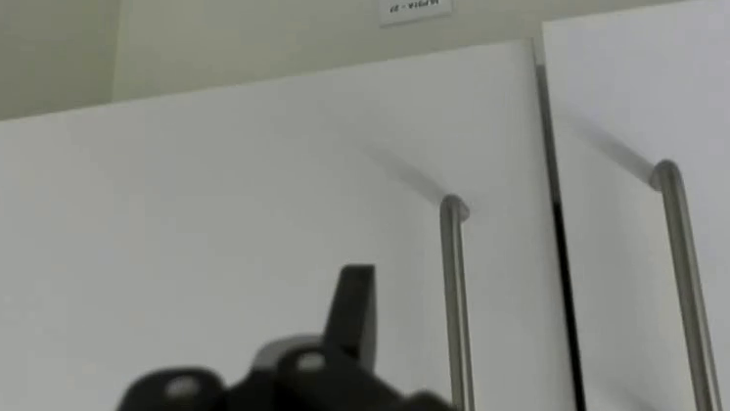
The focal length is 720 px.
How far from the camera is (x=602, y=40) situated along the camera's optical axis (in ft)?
0.95

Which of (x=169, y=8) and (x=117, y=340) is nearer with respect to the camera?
(x=117, y=340)

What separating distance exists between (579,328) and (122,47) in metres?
0.68

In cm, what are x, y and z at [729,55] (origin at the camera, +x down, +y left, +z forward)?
(-6.0, -14.4, 27.3)

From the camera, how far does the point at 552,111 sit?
0.29 m

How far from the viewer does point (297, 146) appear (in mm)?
325

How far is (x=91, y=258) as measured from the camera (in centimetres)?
34.3

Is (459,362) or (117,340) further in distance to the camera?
(117,340)

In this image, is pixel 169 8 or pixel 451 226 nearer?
pixel 451 226

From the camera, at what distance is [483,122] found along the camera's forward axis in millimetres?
301

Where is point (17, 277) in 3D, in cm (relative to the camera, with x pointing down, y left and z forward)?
(3.4, 16.2, 35.3)

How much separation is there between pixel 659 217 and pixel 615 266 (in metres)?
0.03

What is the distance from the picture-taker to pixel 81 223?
350 mm

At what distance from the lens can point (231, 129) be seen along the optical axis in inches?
13.32

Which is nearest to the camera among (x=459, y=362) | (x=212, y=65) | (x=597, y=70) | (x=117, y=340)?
(x=459, y=362)

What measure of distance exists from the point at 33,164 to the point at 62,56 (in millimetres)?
407

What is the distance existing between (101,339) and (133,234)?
0.158 feet

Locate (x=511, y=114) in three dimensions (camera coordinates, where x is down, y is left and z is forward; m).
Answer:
(-0.038, -0.062, 0.298)

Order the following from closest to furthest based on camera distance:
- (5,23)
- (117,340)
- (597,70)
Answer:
(597,70)
(117,340)
(5,23)

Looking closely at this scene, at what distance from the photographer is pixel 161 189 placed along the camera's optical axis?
341mm

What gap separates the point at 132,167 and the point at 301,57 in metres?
0.41

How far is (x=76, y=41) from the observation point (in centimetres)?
75.3

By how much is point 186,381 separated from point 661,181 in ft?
0.63
